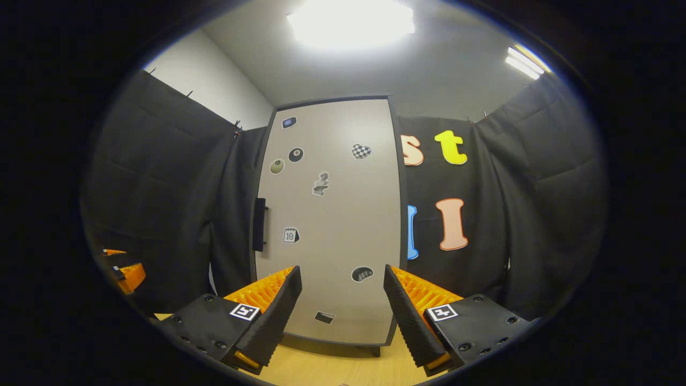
Q1. What depth would a depth sensor at the camera report for the spot at (282, 165)? Use millimetres. A rough figure will do.
A1. roughly 432 mm

Q2. From this vantage point, how far off is the spot at (473, 247)? Use millimetres. A rough figure will do.
A2. roughly 643 mm

Q3. does the spot at (370, 215) sit further than 800 mm away from the lens
(yes/no)
A3. no

Q4. How far does the camera sit from the spot at (465, 188)? Use millimetres. A rough figure will do.
A4. roughly 762 mm

Q5. What is the distance between the camera and the spot at (308, 237)? Use millimetres. A rough figure will do.
A5. roughly 372 mm

Q6. Report the point-to-point distance between the spot at (308, 237) and the spot at (473, 247). Use millimetres. A rough figure will do.
A6. roughly 802 mm

